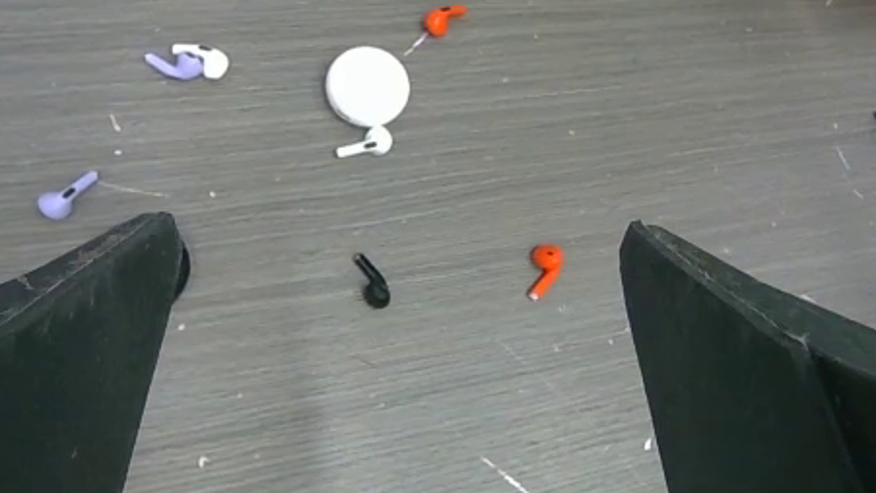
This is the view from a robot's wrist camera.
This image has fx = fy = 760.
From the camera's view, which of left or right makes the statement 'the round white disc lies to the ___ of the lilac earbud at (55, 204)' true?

right

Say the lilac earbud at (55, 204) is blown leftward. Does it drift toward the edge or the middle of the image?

the edge

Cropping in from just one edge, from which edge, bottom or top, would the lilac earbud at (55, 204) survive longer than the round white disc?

top

